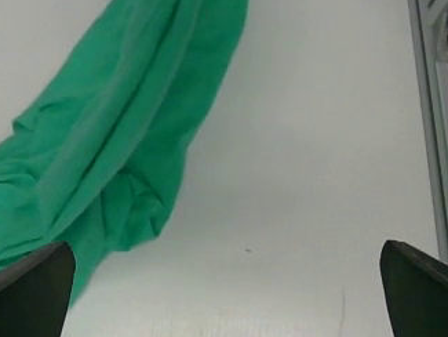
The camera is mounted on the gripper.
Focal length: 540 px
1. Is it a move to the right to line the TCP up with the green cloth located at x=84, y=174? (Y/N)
N.
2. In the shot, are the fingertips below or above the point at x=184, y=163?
Below.
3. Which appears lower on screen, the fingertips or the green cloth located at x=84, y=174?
The fingertips.
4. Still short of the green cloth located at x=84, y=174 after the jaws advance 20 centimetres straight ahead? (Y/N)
N.
